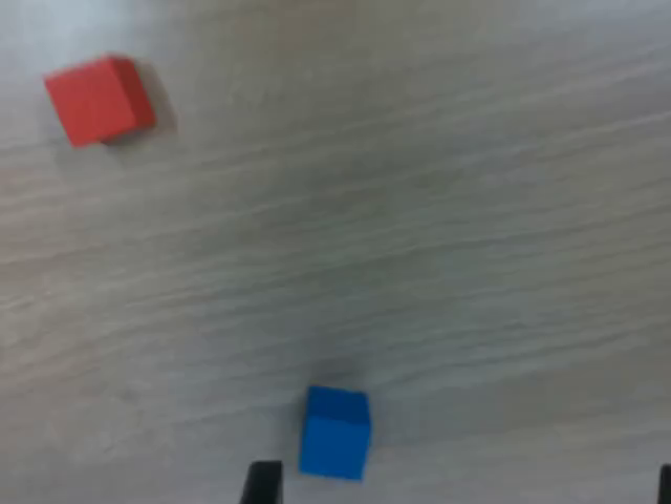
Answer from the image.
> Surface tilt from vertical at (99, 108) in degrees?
about 89 degrees
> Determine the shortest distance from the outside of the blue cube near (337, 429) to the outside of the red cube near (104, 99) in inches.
about 4.8 inches
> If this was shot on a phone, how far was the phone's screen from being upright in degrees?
about 77 degrees
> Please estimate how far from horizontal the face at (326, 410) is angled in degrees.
about 89 degrees
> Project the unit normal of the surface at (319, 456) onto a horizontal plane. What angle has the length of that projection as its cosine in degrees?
about 86 degrees
